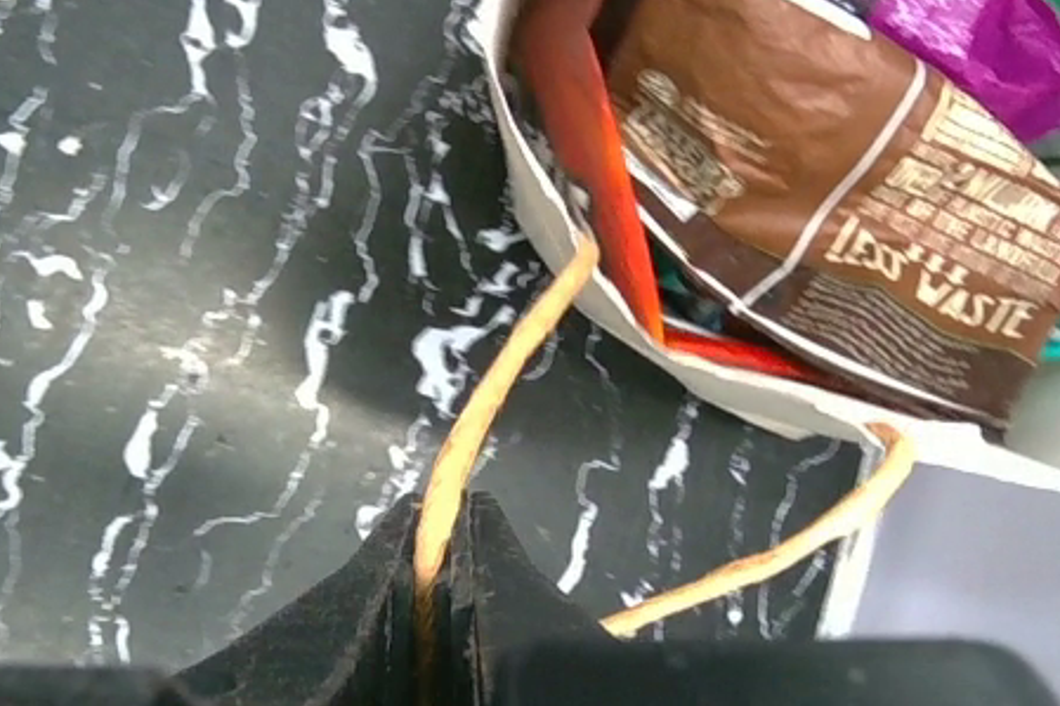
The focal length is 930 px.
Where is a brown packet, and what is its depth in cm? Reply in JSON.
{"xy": [827, 182], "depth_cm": 30.0}
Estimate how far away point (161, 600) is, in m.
0.374
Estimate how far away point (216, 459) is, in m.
0.381
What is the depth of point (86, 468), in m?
0.365
